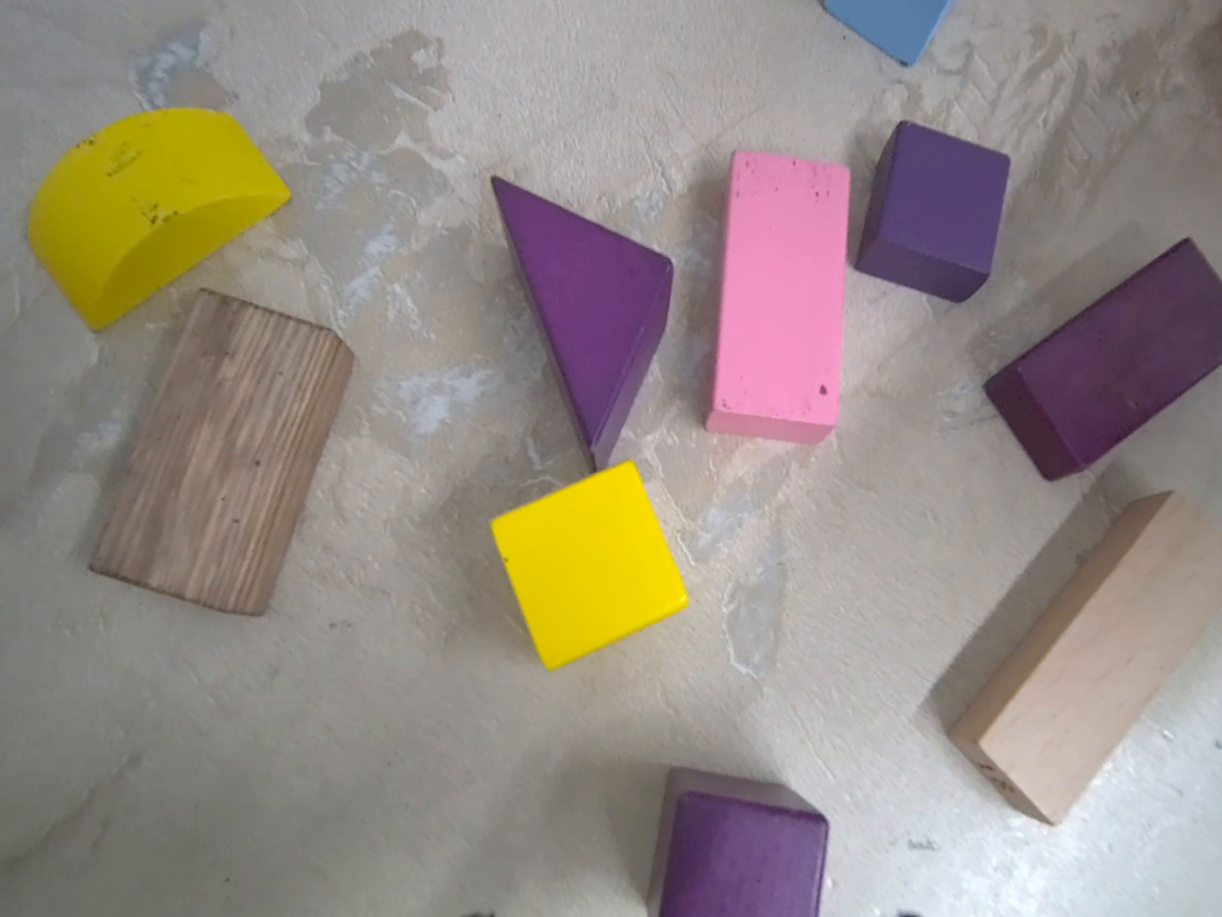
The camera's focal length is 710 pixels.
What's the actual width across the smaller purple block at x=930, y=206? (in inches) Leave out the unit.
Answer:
1.2
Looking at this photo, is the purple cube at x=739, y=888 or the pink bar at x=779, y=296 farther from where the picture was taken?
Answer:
pink bar
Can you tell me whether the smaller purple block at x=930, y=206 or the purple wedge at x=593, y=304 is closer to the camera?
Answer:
purple wedge
